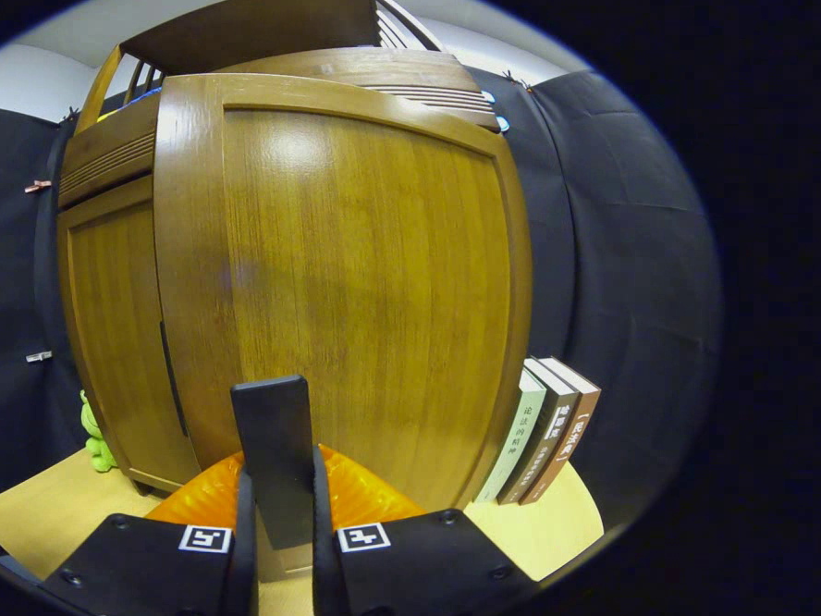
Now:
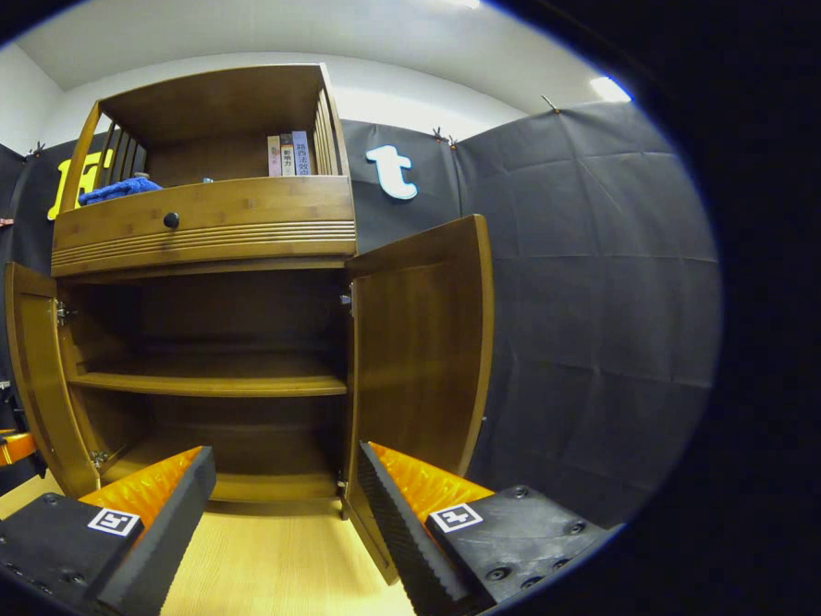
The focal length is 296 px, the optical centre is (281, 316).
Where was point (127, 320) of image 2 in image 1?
hidden
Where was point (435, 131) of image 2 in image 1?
[507, 74]
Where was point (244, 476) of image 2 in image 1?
hidden
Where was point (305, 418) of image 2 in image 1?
hidden
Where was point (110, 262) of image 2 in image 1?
[124, 171]
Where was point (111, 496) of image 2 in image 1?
on the gripper
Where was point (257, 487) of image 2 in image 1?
hidden
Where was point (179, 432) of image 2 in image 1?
hidden
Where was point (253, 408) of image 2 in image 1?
hidden
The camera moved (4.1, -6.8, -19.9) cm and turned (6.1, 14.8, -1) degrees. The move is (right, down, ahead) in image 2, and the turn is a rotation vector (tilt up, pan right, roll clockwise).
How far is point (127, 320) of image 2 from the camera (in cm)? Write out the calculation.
Same point in image 1: hidden, so can't triangulate
Depth by eye ≈ 77.3 cm
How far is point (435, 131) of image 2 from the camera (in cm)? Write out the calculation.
Same point in image 1: (507, 74)
Lens distortion: too large to triangulate
Depth by eye ≈ 102.6 cm
